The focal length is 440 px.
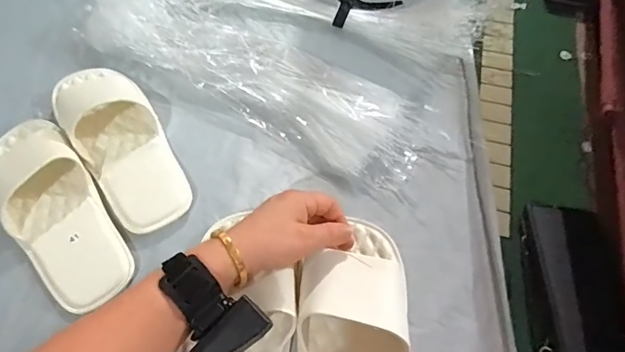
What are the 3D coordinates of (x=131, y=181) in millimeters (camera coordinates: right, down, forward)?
(-203, 6, 474)

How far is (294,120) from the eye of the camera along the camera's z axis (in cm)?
53.0

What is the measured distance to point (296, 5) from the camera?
0.646m

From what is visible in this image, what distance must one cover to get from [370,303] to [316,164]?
6.89 inches

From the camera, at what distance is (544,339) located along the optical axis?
42.0 centimetres

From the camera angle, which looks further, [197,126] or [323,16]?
[323,16]

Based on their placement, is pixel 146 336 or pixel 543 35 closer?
pixel 146 336

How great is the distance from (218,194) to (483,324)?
0.299 m

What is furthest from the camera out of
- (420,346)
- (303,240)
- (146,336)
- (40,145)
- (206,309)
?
(40,145)

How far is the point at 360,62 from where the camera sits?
0.589 meters

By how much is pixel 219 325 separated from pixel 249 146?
241 mm

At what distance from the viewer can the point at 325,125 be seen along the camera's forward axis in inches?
20.45

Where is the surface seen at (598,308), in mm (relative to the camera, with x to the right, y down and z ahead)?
(267, 126, 438)

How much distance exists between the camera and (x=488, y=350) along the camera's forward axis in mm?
419

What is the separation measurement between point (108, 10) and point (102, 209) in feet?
0.924

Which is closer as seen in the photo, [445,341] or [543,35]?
[445,341]

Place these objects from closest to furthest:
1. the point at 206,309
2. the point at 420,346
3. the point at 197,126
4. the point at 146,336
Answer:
the point at 146,336 < the point at 206,309 < the point at 420,346 < the point at 197,126

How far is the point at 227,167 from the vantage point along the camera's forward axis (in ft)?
1.660

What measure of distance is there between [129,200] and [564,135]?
51.0 centimetres

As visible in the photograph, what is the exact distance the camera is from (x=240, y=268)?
1.166 feet

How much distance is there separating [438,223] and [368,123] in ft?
0.439

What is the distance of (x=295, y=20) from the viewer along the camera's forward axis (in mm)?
631

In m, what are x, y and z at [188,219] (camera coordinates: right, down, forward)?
(-0.135, 0.047, 0.463)
